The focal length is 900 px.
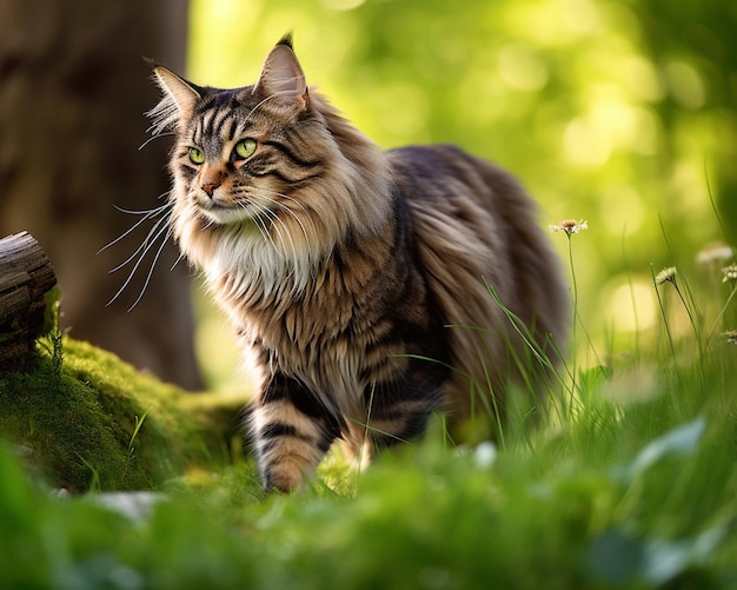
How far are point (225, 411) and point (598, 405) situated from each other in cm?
257

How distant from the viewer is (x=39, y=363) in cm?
309

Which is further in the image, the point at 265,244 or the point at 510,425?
the point at 265,244

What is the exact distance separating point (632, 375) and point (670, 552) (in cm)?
142

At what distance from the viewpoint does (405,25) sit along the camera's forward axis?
10.4m

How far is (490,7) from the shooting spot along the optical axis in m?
10.0

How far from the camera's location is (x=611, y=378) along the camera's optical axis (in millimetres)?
2643

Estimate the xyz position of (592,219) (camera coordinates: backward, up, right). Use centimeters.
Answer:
(-1102, 93, 276)

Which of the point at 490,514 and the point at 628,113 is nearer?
the point at 490,514

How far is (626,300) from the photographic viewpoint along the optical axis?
32.8 feet

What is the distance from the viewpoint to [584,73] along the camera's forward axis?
10312 mm

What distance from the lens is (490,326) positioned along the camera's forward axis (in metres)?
3.65

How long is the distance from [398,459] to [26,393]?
4.07ft

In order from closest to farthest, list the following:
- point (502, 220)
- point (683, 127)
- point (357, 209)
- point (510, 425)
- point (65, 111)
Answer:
point (510, 425), point (357, 209), point (502, 220), point (65, 111), point (683, 127)

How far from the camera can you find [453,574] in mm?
1472

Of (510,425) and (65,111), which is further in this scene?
(65,111)

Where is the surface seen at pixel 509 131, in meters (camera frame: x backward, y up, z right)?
(-10.91, 1.99, 1.71)

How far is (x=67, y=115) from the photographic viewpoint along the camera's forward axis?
5168 mm

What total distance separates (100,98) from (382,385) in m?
3.01

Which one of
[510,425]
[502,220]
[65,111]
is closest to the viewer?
[510,425]

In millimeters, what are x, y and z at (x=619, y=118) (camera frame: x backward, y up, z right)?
(-10281, 2028, 2886)

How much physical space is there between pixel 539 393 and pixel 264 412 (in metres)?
1.26

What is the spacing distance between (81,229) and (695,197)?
7.34 metres
